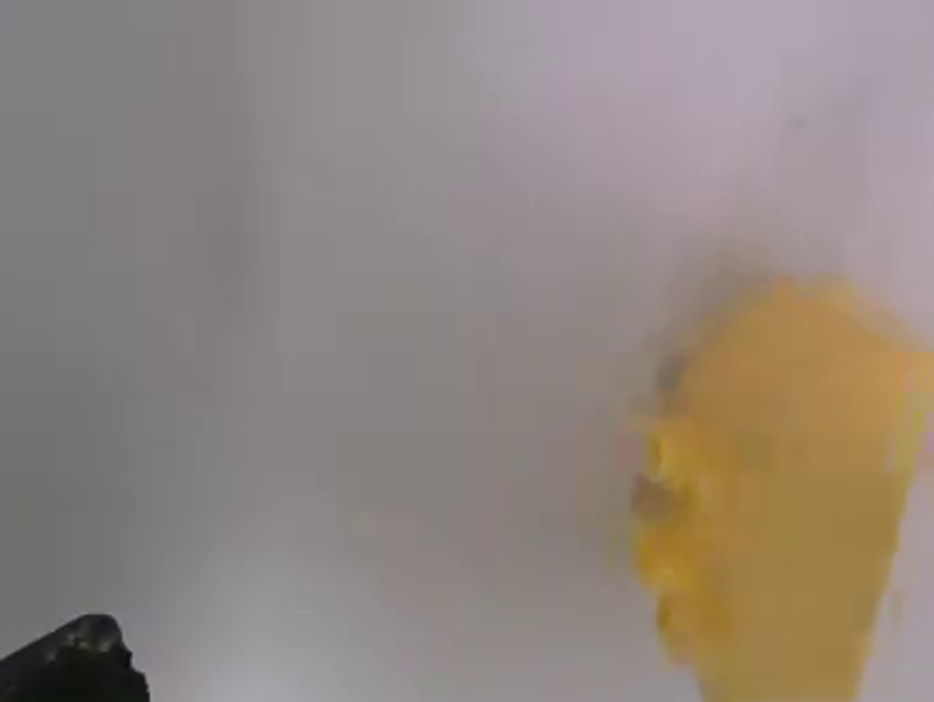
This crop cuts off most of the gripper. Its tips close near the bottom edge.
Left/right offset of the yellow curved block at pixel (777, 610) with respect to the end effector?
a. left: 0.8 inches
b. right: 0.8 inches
b.
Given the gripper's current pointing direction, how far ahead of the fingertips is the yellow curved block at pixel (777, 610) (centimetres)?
1.3 centimetres.
